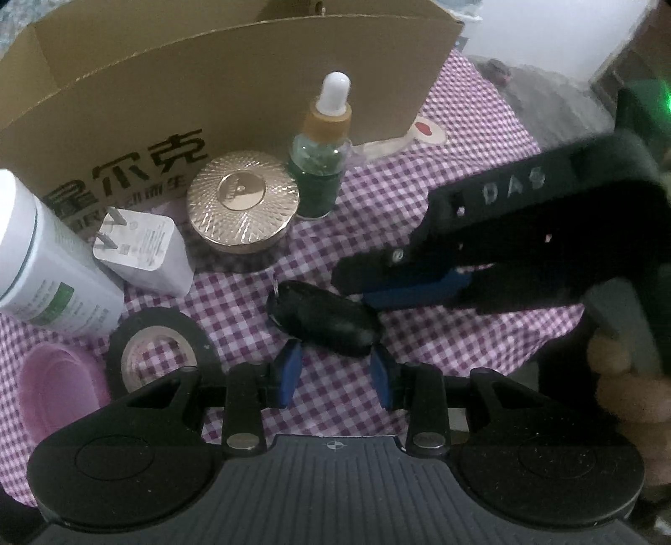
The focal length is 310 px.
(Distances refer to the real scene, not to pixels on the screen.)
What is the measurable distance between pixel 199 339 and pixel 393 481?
0.348ft

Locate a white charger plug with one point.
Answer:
(143,247)

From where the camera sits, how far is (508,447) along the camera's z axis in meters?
0.053

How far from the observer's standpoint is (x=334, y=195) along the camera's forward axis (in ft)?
0.488

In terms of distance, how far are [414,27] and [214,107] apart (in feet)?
0.349

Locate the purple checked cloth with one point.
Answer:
[420, 201]

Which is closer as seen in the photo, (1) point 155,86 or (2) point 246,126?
(1) point 155,86

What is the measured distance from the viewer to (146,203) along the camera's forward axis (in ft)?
0.512

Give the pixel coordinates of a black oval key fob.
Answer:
(323, 323)

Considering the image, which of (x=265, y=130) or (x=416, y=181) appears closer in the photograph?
(x=265, y=130)

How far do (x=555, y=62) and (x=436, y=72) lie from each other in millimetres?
2172

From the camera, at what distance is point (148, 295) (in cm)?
13.0

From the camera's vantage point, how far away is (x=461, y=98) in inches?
8.70

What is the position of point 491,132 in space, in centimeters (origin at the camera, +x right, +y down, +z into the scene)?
(12.7, -11.8, 21.4)

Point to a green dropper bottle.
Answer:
[321,168]

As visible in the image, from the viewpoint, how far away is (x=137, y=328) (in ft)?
0.401

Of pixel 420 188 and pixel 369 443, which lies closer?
pixel 369 443

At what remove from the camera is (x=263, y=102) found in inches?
5.26

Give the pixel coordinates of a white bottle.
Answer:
[42, 260]

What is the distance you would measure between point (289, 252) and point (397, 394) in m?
0.086

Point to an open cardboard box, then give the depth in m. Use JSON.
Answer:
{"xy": [210, 84], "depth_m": 0.108}

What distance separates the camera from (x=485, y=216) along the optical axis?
84mm

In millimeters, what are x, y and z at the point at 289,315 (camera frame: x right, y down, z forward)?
(-20, 17, 135)
